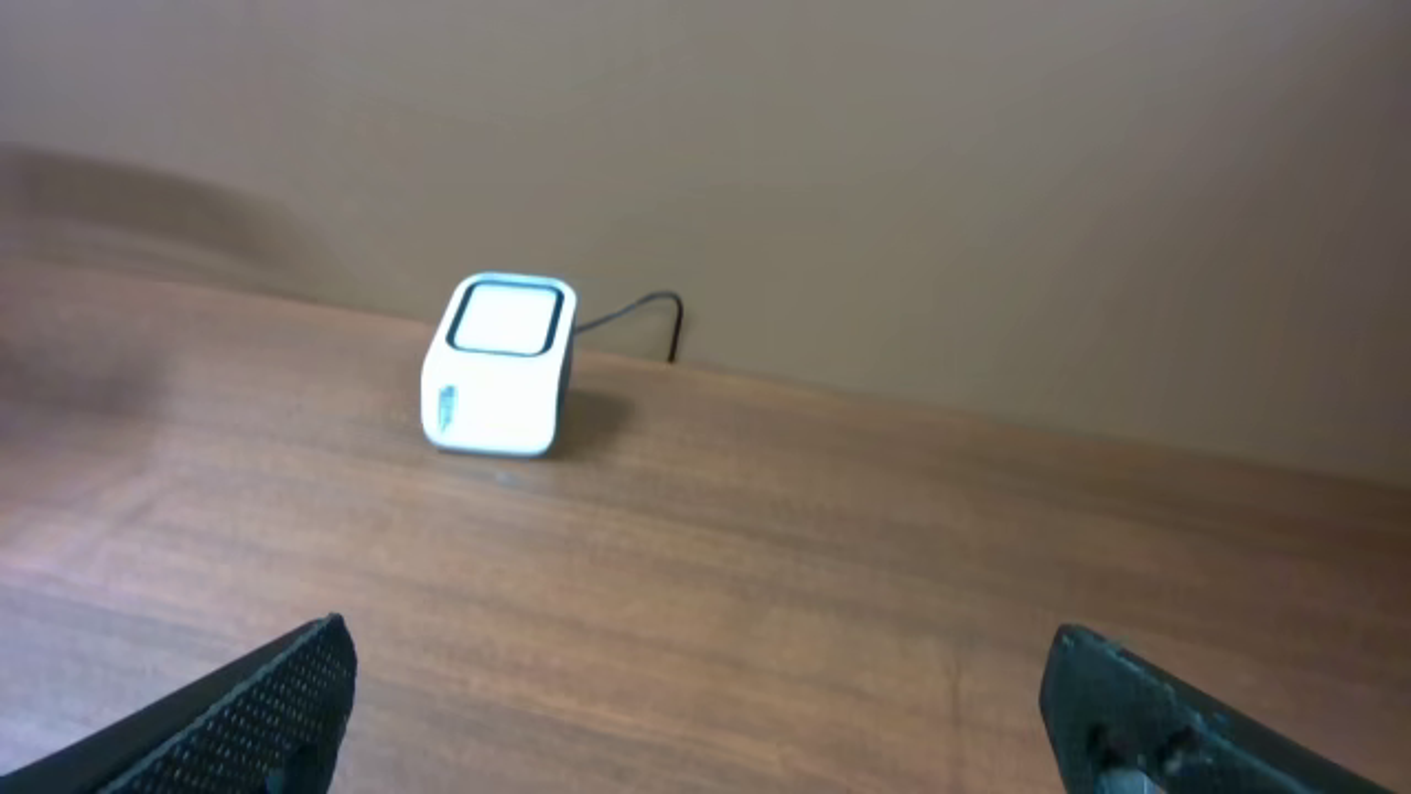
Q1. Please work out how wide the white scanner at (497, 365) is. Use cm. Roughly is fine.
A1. 9

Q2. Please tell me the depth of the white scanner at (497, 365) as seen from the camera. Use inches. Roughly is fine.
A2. 18

